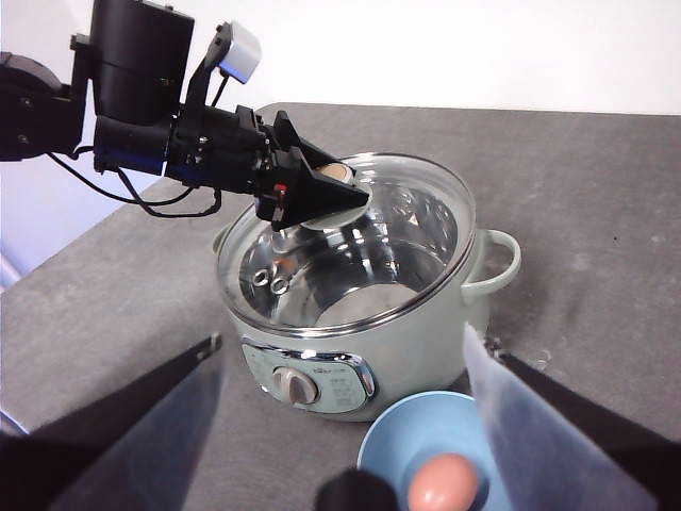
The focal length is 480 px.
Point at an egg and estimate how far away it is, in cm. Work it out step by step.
Pixel: (443, 484)
Opposite edges: (411, 482), (477, 482)
Apparent size = 477 − 411 = 66 px
Actual size ≈ 4.7 cm
Depth = focal length × actual size / apparent size = 480 × 4.7 / 66 = 34.2 cm
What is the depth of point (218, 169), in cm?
34.7
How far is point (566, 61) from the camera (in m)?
0.72
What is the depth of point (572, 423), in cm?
8.6
